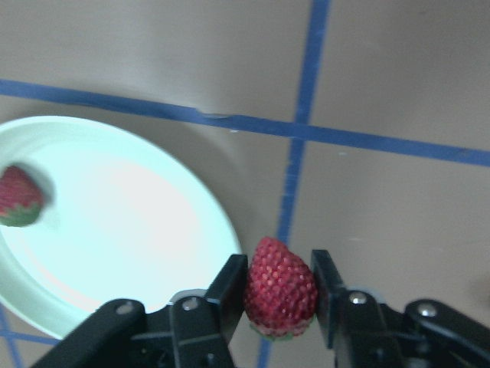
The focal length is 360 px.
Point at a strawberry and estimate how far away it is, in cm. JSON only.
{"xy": [279, 287], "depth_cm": 13.1}
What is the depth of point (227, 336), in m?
0.09
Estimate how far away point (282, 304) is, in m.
0.13
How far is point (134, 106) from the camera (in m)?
0.21
